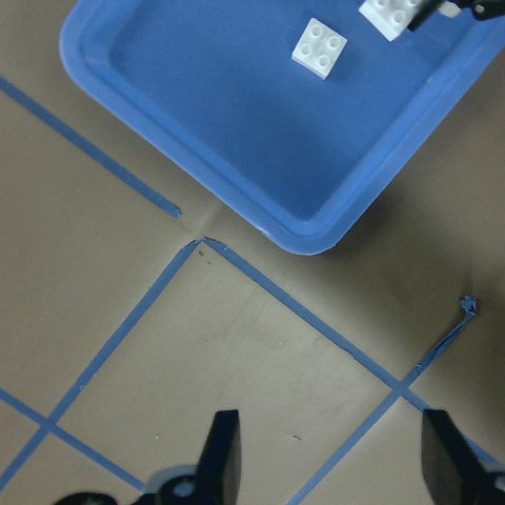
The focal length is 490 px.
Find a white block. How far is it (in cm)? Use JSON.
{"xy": [319, 47], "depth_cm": 38.1}
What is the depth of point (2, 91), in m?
0.399
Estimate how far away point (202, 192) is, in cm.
42.3
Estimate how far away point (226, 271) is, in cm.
43.9
